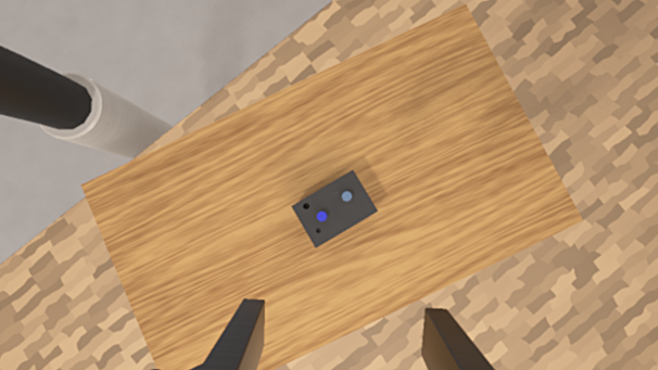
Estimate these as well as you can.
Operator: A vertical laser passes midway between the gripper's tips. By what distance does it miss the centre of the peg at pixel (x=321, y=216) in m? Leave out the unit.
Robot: 0.046
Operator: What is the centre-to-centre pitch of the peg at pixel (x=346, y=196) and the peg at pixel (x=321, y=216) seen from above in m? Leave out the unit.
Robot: 0.037
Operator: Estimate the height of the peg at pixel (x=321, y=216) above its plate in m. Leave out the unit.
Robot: 0.010
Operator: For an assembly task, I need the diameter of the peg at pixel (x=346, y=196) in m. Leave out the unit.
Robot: 0.011
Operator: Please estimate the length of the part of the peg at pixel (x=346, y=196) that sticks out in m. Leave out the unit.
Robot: 0.009
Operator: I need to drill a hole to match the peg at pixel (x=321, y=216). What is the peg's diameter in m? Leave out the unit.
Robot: 0.011
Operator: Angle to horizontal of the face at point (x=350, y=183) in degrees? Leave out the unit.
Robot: 0
